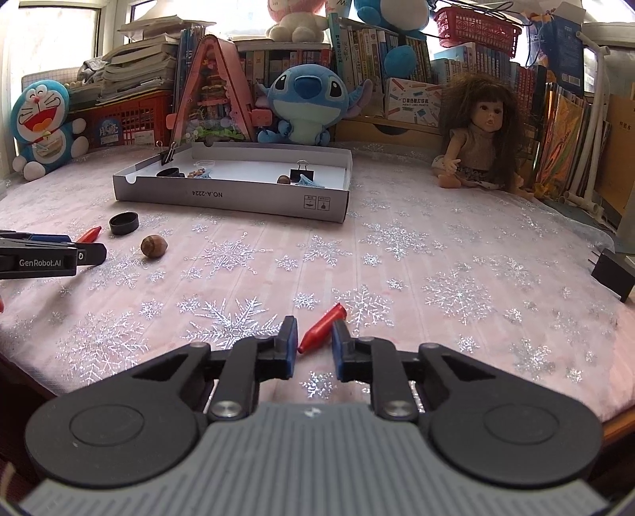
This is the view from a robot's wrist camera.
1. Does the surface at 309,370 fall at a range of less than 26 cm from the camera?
Yes.
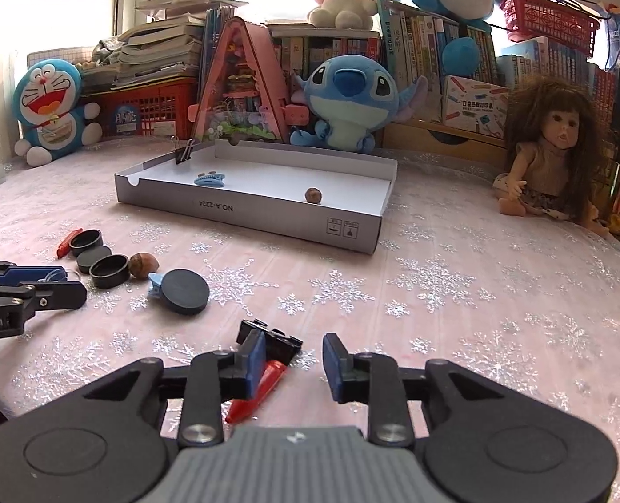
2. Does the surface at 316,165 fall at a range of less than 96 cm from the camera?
Yes.
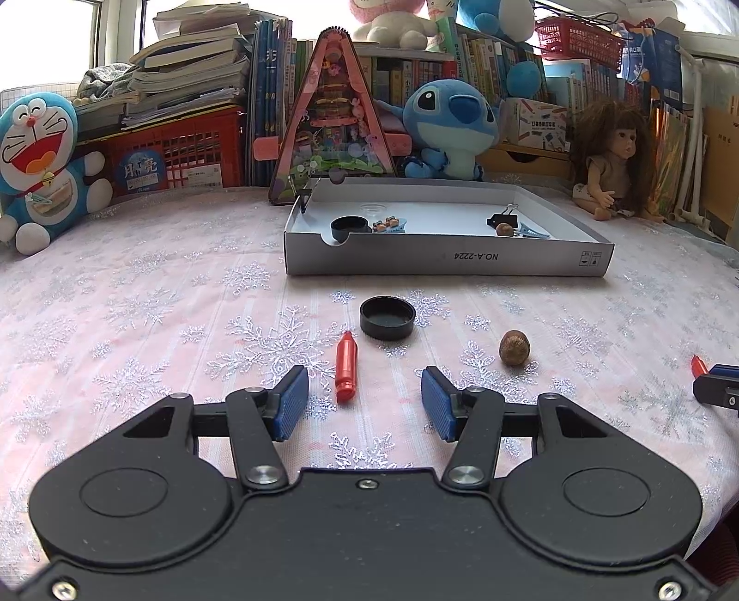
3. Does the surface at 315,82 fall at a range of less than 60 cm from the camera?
Yes.
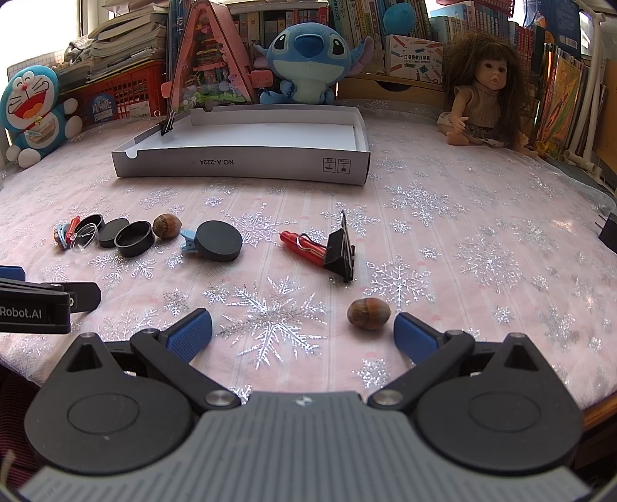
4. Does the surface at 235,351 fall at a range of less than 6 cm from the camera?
No.
